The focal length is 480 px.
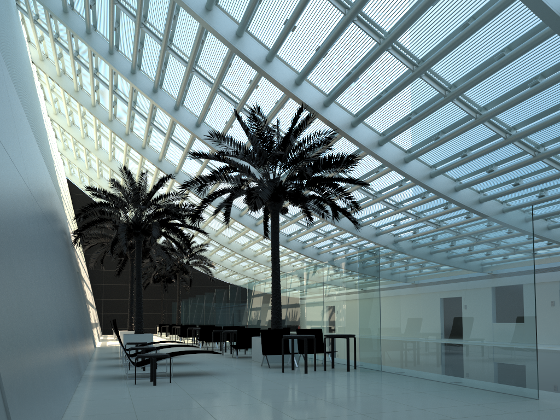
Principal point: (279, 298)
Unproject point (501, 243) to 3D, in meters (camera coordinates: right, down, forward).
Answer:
(3.27, -0.82, 7.03)

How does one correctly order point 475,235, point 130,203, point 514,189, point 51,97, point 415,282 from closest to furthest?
point 475,235 < point 415,282 < point 514,189 < point 130,203 < point 51,97

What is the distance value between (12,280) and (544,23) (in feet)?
32.0

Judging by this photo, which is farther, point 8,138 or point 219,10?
point 219,10

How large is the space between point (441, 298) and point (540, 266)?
14.7 m

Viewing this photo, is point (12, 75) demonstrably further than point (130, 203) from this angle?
No

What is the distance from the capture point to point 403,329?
9361 millimetres

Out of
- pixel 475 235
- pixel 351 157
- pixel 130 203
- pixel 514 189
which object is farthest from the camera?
pixel 130 203

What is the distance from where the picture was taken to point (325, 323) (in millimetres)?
12706

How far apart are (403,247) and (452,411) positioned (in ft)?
14.5

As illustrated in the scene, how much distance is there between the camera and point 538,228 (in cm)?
1556

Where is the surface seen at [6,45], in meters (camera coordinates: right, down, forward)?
(-5.58, -5.18, 9.74)

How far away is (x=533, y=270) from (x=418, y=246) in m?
2.63

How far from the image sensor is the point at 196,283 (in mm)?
42704

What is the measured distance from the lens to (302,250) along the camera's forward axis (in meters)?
25.9

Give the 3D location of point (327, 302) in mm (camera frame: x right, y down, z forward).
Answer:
(1264, 90, 12592)

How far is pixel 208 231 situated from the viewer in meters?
30.4

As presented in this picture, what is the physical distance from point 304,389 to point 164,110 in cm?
1397

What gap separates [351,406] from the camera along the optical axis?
6062 mm

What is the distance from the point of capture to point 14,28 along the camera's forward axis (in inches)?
543

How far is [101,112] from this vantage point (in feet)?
74.6

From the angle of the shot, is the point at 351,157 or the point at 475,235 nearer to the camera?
the point at 475,235

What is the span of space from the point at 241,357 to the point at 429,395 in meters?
7.86
